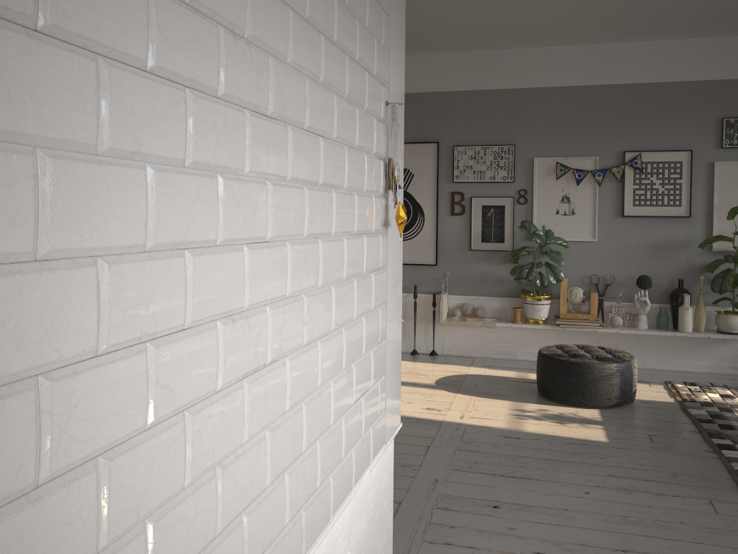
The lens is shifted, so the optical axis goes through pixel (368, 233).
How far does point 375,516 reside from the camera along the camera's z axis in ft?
7.00

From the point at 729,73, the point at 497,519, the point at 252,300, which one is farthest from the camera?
the point at 729,73

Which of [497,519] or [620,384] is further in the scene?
[620,384]

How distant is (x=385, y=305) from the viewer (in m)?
2.15

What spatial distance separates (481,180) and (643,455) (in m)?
3.16

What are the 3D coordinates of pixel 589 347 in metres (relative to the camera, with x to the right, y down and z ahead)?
(1.77, 0.91, 5.10)

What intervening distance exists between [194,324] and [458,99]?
565 cm

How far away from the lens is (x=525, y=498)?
10.2ft

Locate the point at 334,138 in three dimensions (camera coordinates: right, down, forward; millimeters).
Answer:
(-86, -238, 1595)

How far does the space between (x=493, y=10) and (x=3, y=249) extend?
4.92 metres

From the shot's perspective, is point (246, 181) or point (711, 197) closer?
point (246, 181)

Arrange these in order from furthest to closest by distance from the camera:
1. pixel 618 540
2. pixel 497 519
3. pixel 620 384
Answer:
pixel 620 384, pixel 497 519, pixel 618 540

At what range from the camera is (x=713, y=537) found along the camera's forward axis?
276 cm

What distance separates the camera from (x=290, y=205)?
1.31 metres

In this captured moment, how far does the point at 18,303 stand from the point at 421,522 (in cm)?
260

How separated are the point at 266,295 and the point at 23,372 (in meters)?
0.58

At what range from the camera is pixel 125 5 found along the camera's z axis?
791 millimetres

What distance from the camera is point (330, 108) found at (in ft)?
5.07

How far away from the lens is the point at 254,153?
115cm

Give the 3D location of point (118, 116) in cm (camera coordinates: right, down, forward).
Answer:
(-31, -14, 78)

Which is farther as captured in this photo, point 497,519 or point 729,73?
point 729,73

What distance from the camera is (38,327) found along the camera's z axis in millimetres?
664

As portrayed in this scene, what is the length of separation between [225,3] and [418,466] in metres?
3.01
